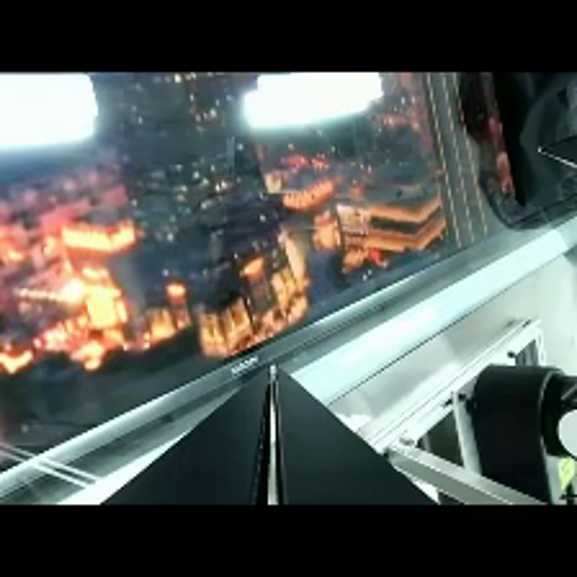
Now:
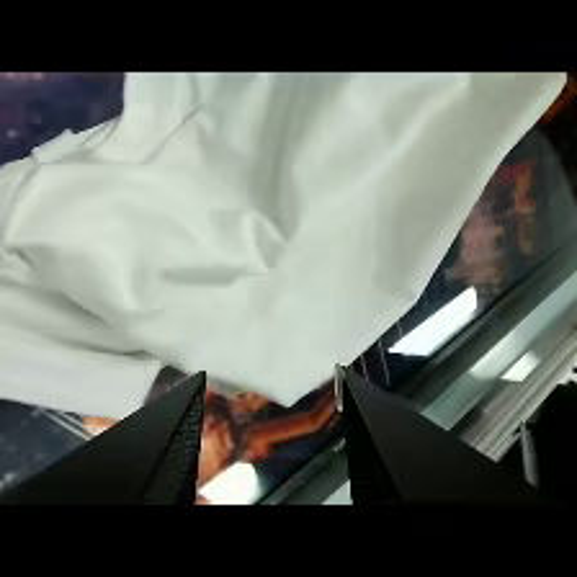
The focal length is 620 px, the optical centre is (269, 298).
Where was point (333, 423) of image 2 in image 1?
hidden
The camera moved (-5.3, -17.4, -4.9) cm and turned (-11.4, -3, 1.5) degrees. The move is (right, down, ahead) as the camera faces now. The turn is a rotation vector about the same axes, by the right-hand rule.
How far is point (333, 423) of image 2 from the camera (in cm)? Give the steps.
Match in image 1: hidden, so can't triangulate
Depth ~ 49.6 cm
